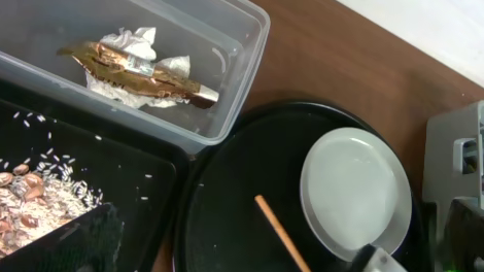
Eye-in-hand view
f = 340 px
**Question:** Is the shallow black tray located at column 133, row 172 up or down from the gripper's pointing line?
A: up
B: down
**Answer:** B

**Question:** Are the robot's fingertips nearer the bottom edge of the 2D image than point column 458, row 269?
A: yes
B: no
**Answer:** B

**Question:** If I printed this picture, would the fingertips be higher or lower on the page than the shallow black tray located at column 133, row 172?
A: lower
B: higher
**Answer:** A

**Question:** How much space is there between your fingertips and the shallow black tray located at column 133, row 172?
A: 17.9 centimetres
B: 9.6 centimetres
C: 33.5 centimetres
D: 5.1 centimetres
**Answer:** C

